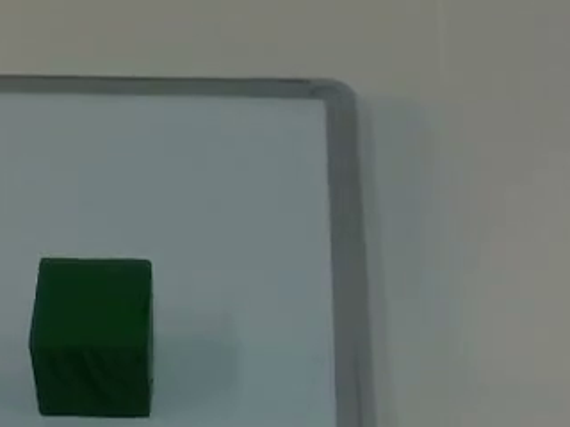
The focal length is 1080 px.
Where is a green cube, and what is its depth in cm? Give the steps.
Pixel: (89, 340)
Opposite edges: (91, 260), (91, 415)
Span in the image = 415 − 260 = 155 px
Physical span ≈ 6.7 cm
Distance from the camera = focal length × physical span ÷ span in the image = 1080 × 6.7 ÷ 155 = 46.7 cm
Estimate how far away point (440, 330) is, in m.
0.503
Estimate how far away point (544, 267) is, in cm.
52.4
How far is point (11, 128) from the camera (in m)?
0.611
